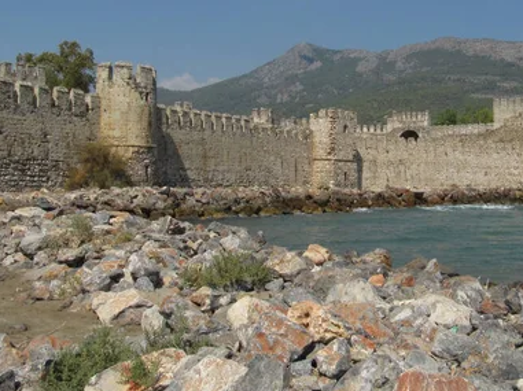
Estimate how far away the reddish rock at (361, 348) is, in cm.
501.6
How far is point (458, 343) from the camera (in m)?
5.320
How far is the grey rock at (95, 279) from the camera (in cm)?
685.9
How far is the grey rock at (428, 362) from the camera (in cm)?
486.3
